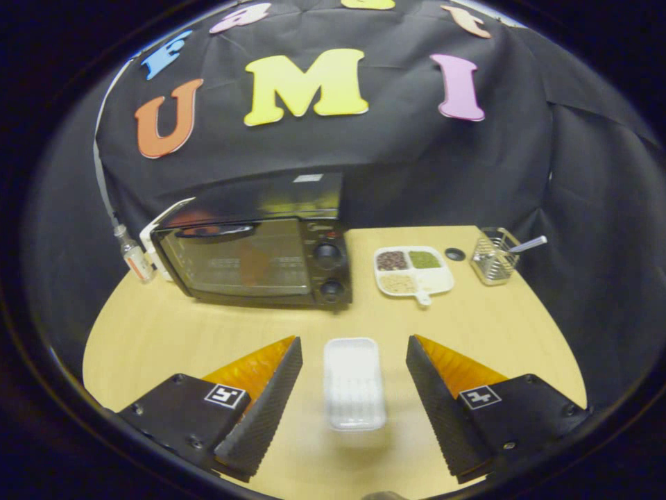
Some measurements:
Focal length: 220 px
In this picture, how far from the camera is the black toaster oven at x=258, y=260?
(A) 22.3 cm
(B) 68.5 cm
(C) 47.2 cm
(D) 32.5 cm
D
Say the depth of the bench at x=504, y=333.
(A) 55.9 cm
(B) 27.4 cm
B
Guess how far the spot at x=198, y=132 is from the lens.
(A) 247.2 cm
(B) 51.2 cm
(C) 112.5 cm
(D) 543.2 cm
B
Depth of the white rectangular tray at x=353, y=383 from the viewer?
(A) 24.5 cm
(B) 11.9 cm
A
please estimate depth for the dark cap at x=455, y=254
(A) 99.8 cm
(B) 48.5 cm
B
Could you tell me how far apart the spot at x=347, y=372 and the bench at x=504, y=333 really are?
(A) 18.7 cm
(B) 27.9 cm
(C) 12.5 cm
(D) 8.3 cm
B
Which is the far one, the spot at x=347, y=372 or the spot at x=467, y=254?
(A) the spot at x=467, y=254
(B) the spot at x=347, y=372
A
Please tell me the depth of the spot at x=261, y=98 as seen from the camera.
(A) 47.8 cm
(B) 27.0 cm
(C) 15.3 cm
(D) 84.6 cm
A
